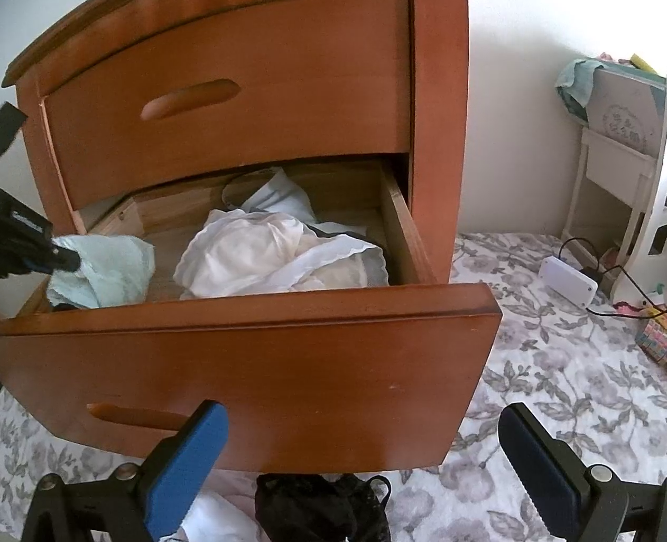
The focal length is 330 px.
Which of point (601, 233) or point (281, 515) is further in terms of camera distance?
point (601, 233)

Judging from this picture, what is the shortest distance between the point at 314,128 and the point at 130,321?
208mm

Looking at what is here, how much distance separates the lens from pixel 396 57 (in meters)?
0.217

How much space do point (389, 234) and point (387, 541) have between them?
286 mm

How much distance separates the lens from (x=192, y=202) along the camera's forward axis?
400 mm

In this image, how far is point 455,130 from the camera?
242mm

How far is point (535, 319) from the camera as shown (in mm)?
440

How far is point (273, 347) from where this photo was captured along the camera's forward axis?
0.382ft

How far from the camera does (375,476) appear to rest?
27.5 centimetres

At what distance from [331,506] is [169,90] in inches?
15.02

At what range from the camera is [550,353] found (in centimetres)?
38.1

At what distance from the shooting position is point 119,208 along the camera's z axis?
0.364m

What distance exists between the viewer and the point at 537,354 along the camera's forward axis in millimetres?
384

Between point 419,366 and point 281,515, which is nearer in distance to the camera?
point 419,366

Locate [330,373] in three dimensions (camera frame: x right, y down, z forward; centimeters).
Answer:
(-0.1, 4.1, 12.4)

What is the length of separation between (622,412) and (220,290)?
0.495m

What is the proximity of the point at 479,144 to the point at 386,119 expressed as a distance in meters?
0.444

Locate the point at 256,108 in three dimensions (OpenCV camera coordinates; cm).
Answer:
(-6.7, -13.8, 24.5)

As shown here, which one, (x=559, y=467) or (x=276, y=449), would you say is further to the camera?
(x=276, y=449)

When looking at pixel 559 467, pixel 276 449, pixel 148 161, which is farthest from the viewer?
pixel 148 161

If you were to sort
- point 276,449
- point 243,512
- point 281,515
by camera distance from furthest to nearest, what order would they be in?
point 243,512 > point 281,515 > point 276,449

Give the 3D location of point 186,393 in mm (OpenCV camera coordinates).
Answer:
(-72, 57, 137)

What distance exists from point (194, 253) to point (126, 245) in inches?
2.97
